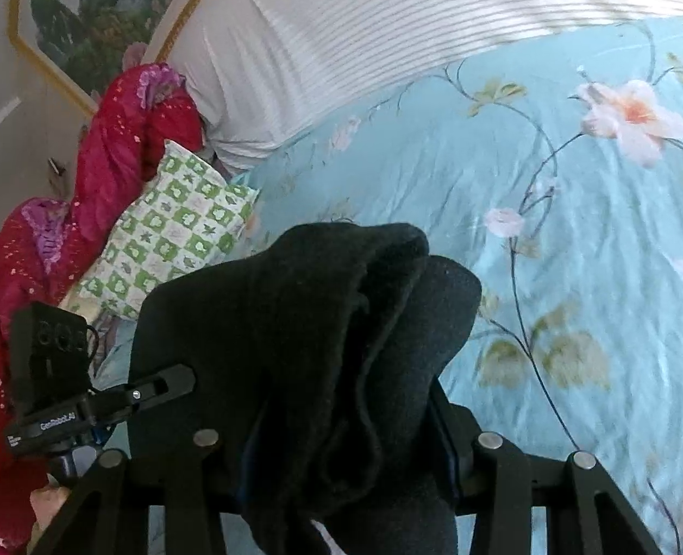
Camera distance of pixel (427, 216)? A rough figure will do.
Roughly 292 mm from the viewpoint.
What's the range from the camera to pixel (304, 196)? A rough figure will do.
Looks like 480 mm.
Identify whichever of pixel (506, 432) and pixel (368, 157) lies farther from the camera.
Pixel (368, 157) lies farther out.
